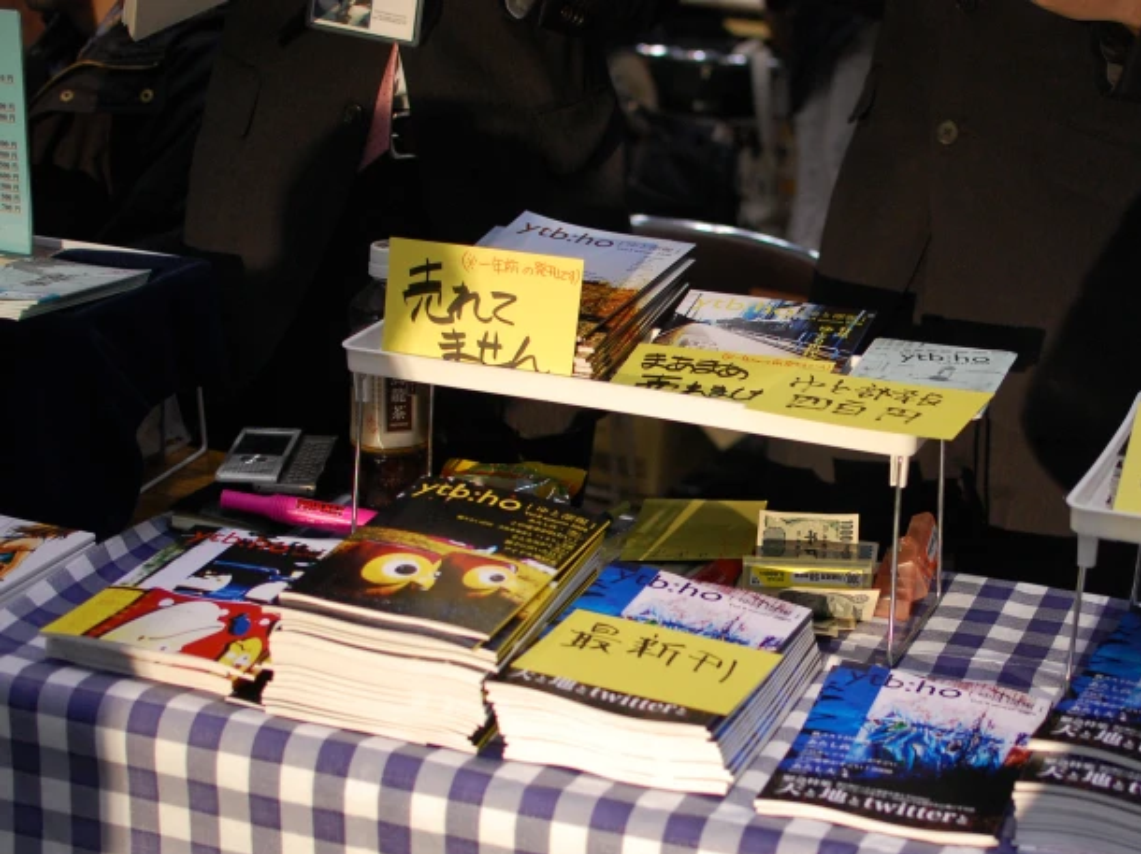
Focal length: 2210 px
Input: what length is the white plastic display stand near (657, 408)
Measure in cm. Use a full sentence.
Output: Measured along its longest side, the white plastic display stand near (657, 408) is about 43 cm.
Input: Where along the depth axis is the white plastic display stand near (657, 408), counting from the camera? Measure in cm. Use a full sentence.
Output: The white plastic display stand near (657, 408) sits 152 cm from the camera.
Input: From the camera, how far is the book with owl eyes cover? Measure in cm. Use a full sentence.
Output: Looking through the camera, the book with owl eyes cover is about 151 cm away.
